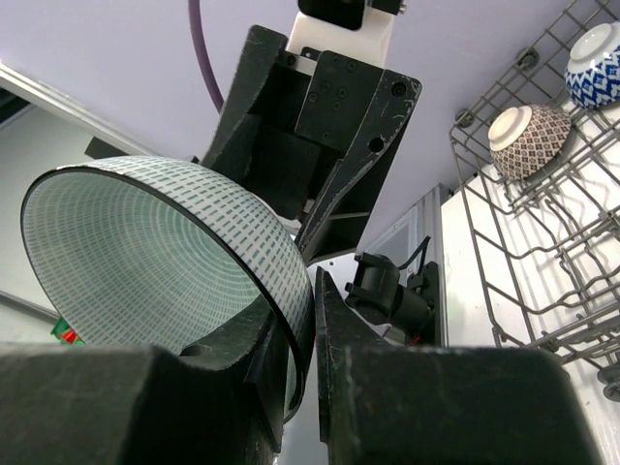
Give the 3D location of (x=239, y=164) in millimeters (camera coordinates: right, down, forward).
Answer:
(-43, -36, 209)

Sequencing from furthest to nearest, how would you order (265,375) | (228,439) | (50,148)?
1. (50,148)
2. (265,375)
3. (228,439)

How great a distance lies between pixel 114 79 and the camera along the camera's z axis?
72.9 centimetres

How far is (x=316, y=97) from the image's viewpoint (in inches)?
8.73

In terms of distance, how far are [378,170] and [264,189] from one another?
71mm

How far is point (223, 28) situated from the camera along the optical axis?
61.9cm

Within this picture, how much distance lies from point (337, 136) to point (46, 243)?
5.99 inches

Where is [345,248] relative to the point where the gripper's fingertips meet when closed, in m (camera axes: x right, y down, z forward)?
(0.021, -0.008, 0.067)

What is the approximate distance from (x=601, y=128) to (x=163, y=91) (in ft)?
2.339

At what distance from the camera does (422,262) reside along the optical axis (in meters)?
0.657

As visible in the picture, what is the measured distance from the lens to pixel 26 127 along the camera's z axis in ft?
8.868

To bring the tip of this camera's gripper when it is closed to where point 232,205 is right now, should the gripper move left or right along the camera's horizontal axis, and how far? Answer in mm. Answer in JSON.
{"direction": "left", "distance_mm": 19}

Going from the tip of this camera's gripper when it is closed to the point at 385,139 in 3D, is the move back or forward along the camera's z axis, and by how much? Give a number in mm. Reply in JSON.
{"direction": "forward", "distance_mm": 44}

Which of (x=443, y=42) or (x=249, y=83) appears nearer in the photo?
(x=249, y=83)

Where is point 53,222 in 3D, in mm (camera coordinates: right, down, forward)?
(-97, -3, 139)

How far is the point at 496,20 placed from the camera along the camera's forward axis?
55.3 cm

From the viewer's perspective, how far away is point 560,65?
0.565m

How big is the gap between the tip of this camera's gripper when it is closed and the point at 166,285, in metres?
0.070

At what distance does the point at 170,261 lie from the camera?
6.83 inches

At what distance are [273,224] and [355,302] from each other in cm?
43.6

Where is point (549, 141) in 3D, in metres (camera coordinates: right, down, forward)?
(0.311, -0.119, 0.506)

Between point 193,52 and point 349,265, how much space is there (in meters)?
0.457

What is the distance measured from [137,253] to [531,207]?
1.678 ft

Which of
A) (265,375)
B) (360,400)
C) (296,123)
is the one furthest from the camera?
(296,123)

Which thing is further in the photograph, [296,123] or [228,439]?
[296,123]

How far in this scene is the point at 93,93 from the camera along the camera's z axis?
2.504 ft

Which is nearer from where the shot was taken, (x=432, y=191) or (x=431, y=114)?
(x=431, y=114)
